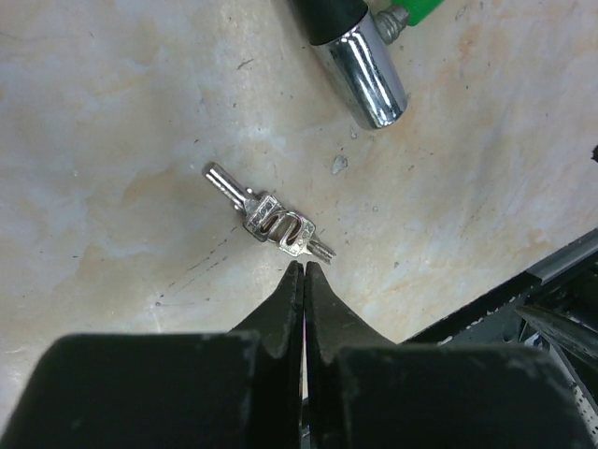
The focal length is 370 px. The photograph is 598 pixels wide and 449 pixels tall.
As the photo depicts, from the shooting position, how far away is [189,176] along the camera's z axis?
13.1 centimetres

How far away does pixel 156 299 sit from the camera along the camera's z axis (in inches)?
5.85

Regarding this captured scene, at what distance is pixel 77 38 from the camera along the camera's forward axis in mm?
97

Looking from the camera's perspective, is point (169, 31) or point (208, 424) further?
point (169, 31)

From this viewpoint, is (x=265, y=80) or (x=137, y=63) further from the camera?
(x=265, y=80)

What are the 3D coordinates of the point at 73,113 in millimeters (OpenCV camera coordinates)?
(-66, -32, 104)

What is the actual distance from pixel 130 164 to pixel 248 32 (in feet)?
0.189

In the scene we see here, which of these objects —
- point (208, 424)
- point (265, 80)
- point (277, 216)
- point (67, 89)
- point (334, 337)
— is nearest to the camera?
point (208, 424)

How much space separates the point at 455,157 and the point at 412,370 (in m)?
0.196

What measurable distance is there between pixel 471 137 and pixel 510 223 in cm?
11.2

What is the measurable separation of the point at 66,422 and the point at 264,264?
13.9 cm

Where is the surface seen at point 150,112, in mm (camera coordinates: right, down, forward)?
(-48, -35, 115)

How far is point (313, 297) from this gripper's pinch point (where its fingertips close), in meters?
0.046

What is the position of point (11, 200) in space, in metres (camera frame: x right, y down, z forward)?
(-0.086, -0.007, 0.106)

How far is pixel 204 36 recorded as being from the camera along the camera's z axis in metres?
0.112

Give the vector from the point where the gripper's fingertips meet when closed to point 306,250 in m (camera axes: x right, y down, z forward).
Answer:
(0.001, -0.007, 0.029)

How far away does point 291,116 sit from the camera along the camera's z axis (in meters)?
0.141

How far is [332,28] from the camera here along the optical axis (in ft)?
0.370

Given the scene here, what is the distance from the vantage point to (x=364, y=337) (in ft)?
0.255

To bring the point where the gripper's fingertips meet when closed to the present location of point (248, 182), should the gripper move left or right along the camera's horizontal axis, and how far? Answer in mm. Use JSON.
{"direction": "left", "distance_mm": 23}

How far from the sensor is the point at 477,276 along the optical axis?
29.6 centimetres

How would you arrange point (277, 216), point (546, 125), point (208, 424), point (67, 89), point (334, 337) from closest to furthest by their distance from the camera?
point (208, 424) → point (334, 337) → point (67, 89) → point (277, 216) → point (546, 125)

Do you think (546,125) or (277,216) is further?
(546,125)

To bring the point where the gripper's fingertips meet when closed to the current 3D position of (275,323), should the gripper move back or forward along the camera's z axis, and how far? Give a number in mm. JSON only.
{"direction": "back", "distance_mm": 62}

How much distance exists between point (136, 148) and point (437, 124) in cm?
14.3

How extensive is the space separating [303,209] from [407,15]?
0.281 feet

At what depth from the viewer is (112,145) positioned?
113 mm
